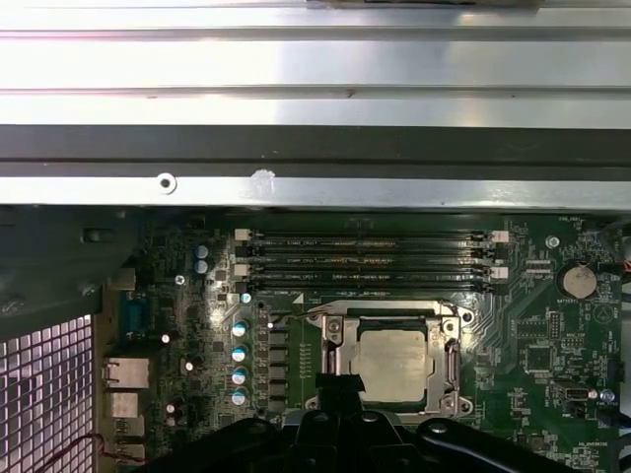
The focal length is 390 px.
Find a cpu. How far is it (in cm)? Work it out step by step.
Position in the image: (391, 365)
Edges: (353, 366), (430, 366)
Size in the image = 430 - 353 = 77 px
True size ~ 4.7 cm
Distance = focal length * true size / size in the image = 390 * 4.7 / 77 = 23.8 cm
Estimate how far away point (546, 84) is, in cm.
26.8
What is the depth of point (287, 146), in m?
0.091
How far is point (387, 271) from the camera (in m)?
0.242
